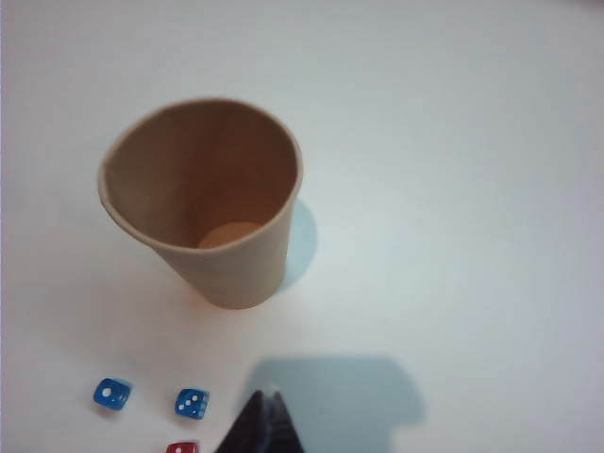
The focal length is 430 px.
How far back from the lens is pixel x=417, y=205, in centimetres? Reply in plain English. Pixel x=417, y=205 has a depth from the camera of 26.5 centimetres.
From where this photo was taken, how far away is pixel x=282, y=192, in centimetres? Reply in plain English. Relative to the camera, pixel x=282, y=192 sits at a depth of 19.6 centimetres.
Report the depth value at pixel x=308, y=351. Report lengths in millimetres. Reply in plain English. The distance from the camera to pixel x=308, y=351 is 222 millimetres.
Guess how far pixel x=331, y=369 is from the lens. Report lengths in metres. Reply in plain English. The camera sees pixel x=331, y=369 at a depth of 0.217 metres.
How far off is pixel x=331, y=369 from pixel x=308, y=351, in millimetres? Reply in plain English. Between pixel x=308, y=351 and pixel x=331, y=369, the distance is 15 millimetres.
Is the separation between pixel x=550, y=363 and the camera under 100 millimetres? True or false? False.
